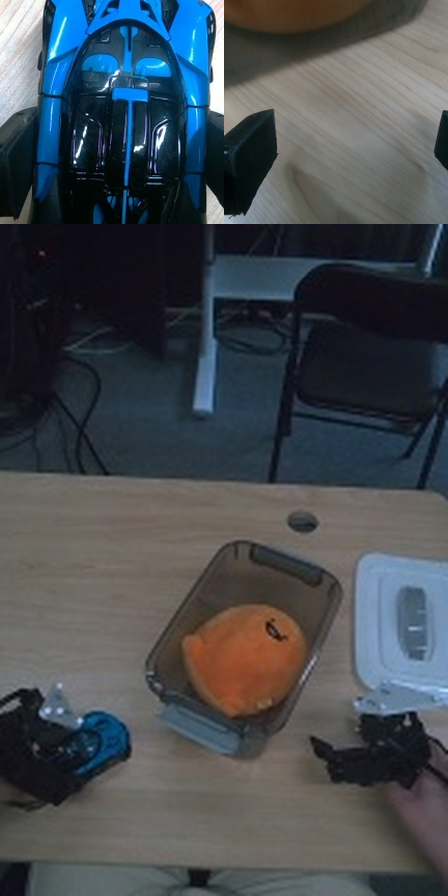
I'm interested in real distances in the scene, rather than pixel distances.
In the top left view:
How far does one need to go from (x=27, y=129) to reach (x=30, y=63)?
1.86 inches

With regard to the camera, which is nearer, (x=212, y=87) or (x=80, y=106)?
(x=80, y=106)

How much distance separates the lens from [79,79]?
73 mm

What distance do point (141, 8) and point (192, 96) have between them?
0.034m

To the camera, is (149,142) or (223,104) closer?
(149,142)

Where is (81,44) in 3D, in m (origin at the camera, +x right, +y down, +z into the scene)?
(-0.010, -0.022, 0.074)

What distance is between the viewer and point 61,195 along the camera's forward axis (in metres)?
0.069

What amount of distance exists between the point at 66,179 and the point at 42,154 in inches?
0.46

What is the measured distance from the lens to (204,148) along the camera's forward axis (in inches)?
3.09

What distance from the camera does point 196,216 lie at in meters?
0.071

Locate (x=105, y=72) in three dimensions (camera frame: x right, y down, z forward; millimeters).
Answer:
(-2, -13, 72)

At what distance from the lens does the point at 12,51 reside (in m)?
0.107

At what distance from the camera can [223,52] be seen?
11.6 cm

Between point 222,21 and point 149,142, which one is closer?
point 149,142

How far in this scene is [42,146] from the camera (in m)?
0.072

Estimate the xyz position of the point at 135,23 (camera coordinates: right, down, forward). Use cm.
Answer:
(0.7, -2.9, 7.5)

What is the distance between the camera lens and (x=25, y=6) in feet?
0.362

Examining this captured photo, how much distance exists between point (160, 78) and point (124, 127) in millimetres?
20

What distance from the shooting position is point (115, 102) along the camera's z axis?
0.070 meters

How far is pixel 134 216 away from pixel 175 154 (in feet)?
0.075

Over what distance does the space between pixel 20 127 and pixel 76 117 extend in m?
0.019
